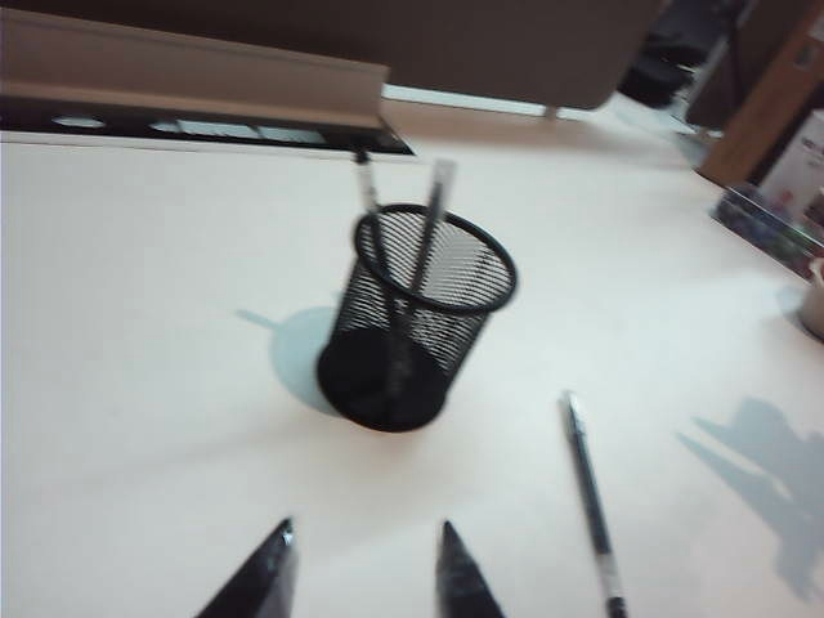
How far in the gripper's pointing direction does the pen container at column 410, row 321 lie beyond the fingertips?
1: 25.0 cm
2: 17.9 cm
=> 2
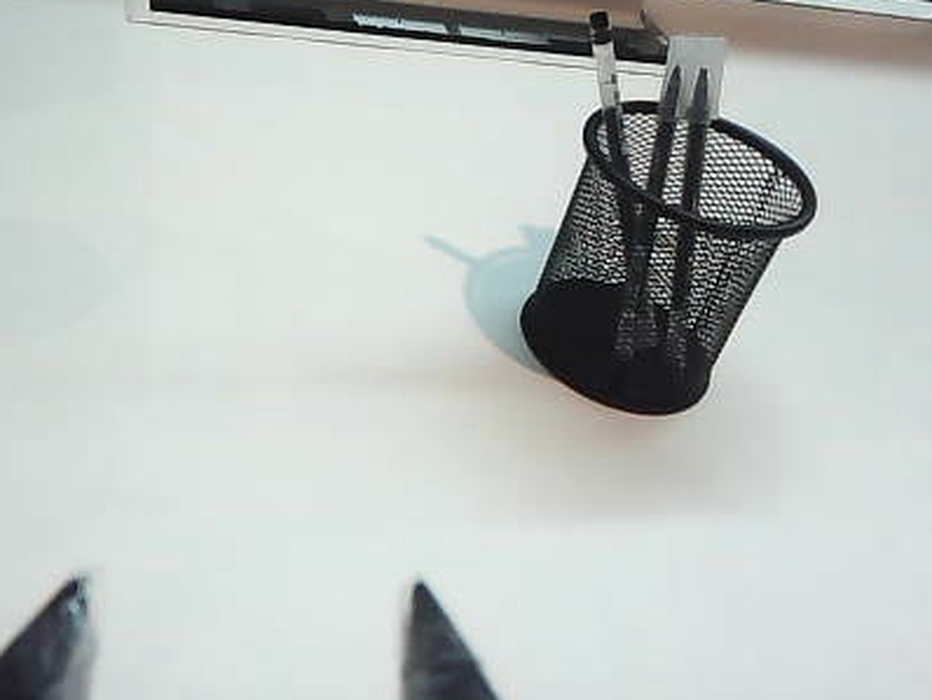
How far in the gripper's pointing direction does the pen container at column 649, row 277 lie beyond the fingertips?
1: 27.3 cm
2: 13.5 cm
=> 1
